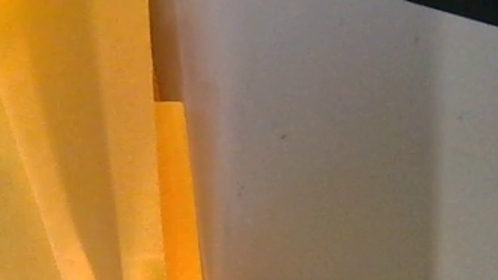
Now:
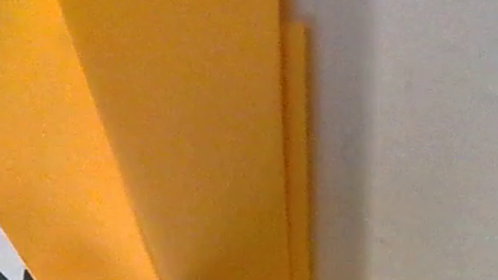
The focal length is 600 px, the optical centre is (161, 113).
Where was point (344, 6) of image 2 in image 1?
[239, 70]
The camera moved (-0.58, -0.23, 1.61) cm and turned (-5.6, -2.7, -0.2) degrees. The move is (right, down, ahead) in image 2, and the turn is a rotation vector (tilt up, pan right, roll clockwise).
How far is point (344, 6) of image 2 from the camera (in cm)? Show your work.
Same point in image 1: (239, 70)
Lens distortion: small
Without the rotation = (239, 70) rotated by (5.6, 2.7, 0.2) degrees = (269, 10)
Shift in x = 269 − 344 = -75 px
Pixels from centre = 269 − 161 = 108 px
Depth = (focal length × move right − pixels from centre × move ahead) ÷ shift = (600 × (-0.58) − 108 × 1.61) ÷ (-75) = (-348 − 173.88) ÷ (-75) = -521.88 ÷ (-75) = 7.0 cm
